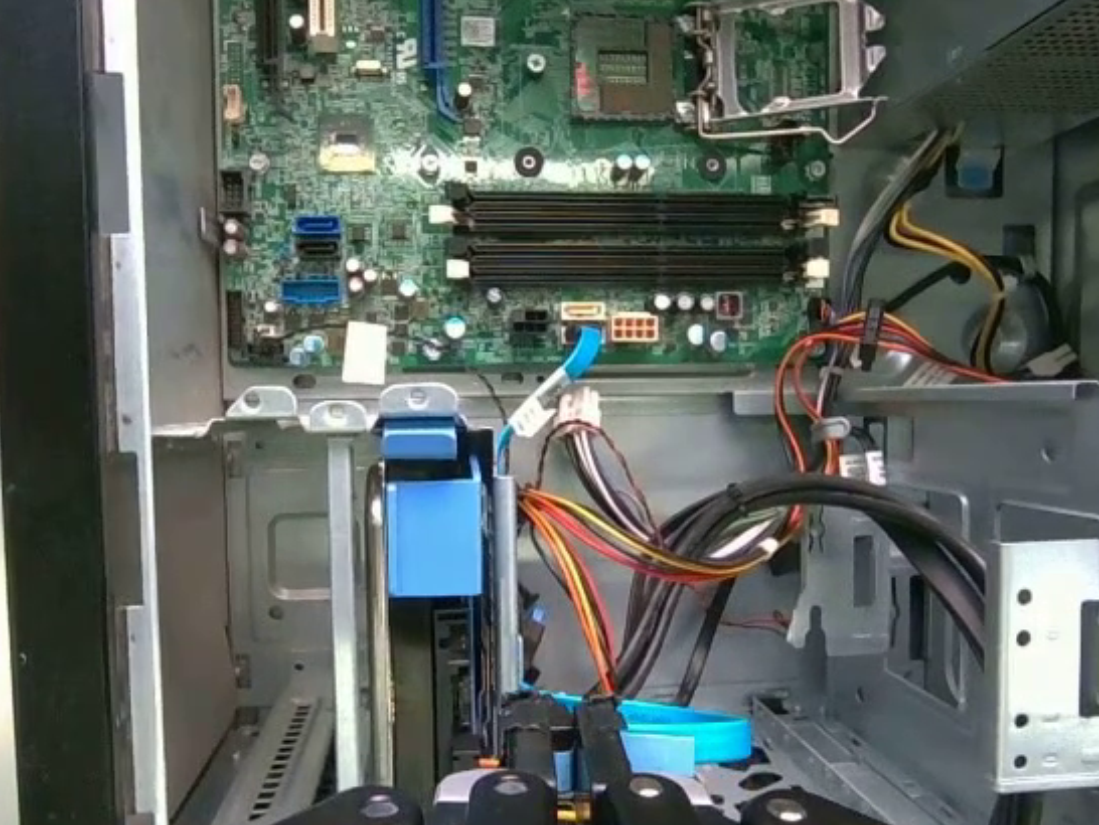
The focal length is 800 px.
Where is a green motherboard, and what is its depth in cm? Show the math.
Location: (463, 170)
Edges: (220, 160), (828, 160)
Apparent span = 828 - 220 = 608 px
Actual span: about 25.0 cm
Distance = focal length * actual span / apparent span = 800 * 25.0 / 608 = 32.9 cm
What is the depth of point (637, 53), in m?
0.32
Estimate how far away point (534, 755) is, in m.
0.14
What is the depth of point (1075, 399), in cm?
20.7
